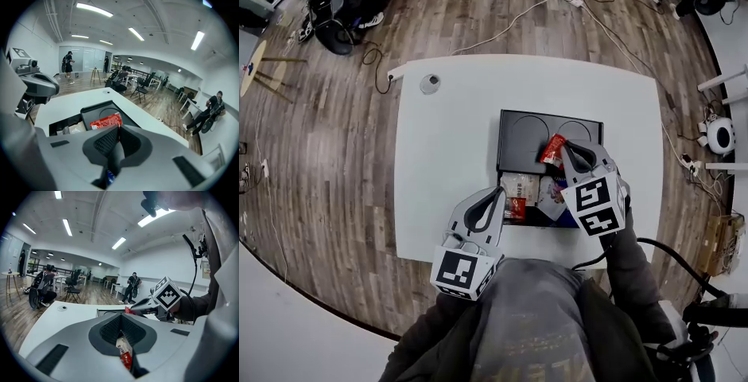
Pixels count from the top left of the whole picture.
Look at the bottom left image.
Input: Distance from camera: which is greater, the spot at pixel <112, 268> or the spot at pixel <138, 250>?
Output: The spot at pixel <112, 268>.
Input: What's the difference between how far the spot at pixel <117, 259> is and how far the spot at pixel <148, 315> is from the camera? Round it.
Output: 3.9 m.
Input: What's the straight distance from the spot at pixel <82, 299> over to the spot at pixel <102, 237>? Round it.
Output: 3.5 m.
Input: whats closer to the camera the spot at pixel <107, 263> or the spot at pixel <102, 237>
Output: The spot at pixel <102, 237>.
Input: Measure the straight-line distance from the spot at pixel <107, 263> to the spot at pixel <112, 268>. Round it.
Output: 1.5 m.
Input: Give me the range from the camera to the spot at pixel <82, 299>. Round it.
Output: 1.9 m.
Input: What is the true 3D distance from the spot at pixel <138, 250> to the spot at pixel <148, 315>? Round it.
Output: 3.6 m.
